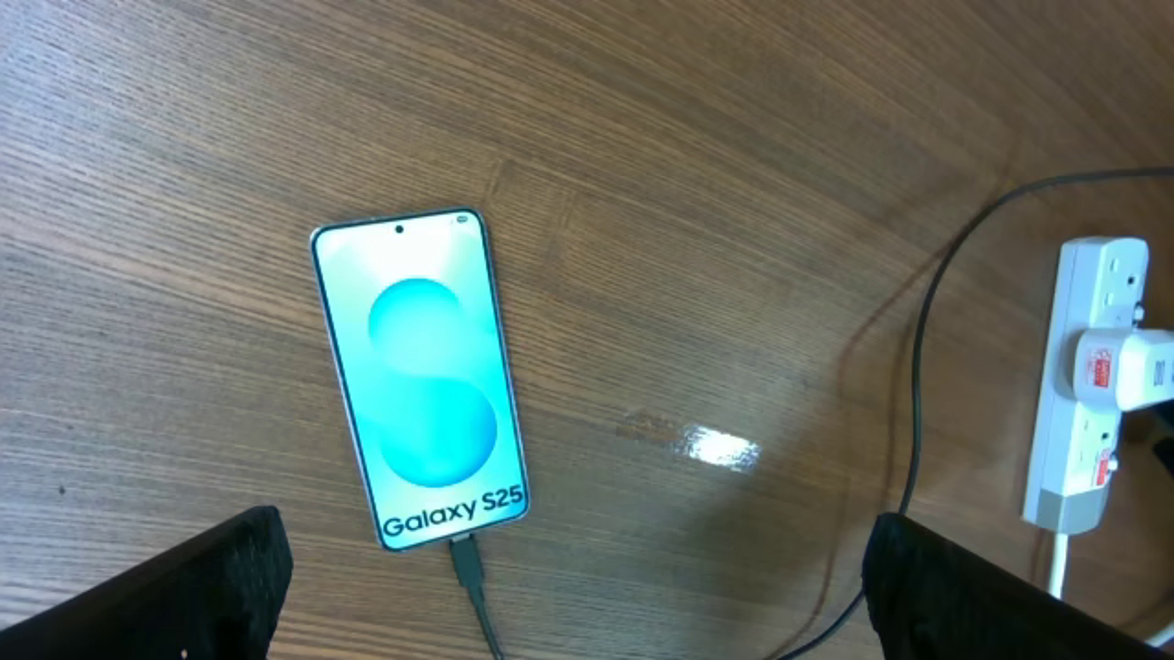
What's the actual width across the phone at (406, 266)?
2.7 inches

